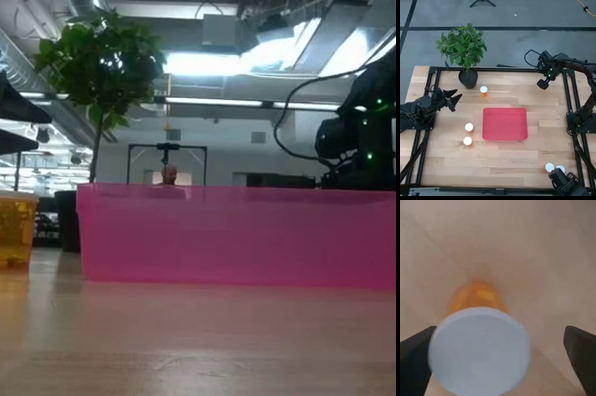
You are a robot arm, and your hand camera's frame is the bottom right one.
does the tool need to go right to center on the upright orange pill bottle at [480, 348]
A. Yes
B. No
B. No
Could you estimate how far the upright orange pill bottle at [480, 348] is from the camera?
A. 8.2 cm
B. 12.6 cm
A. 8.2 cm
